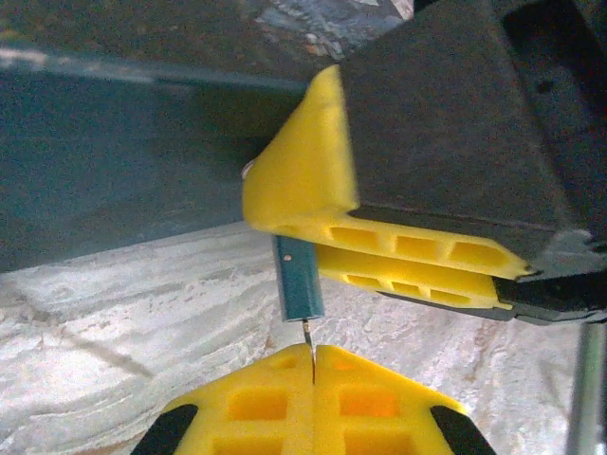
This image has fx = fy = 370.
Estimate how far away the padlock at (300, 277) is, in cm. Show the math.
Actual span ≈ 1.0 cm
Opposite edges: (278, 280), (318, 275)
Apparent span = √((318 - 278)² + (280 - 275)²) = 40 px
Depth = focal length × actual span / apparent span = 370 × 1.0 / 40 = 9.2 cm
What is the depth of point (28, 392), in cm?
9.7
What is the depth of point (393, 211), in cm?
6.6
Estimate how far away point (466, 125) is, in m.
0.066
